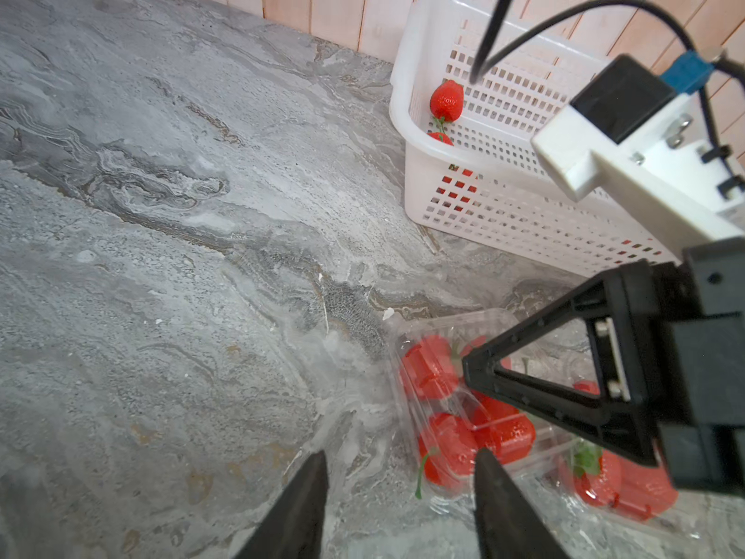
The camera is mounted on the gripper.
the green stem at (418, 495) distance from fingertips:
12.5 cm
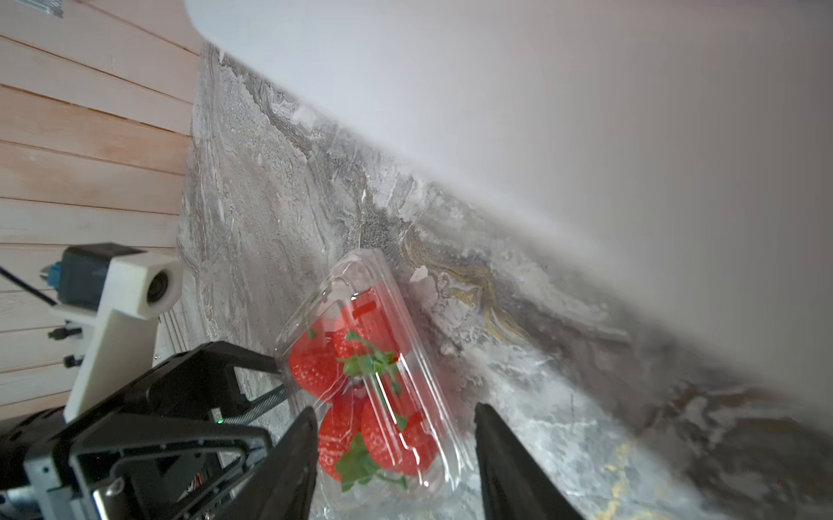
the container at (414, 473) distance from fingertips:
5.8 cm
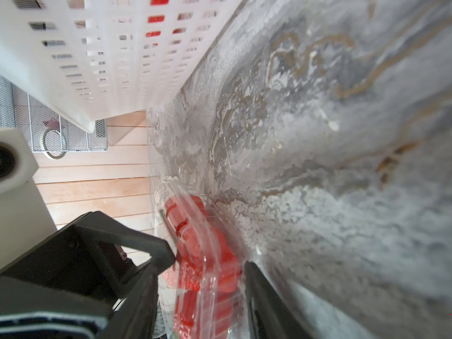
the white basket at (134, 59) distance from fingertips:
12.5 cm
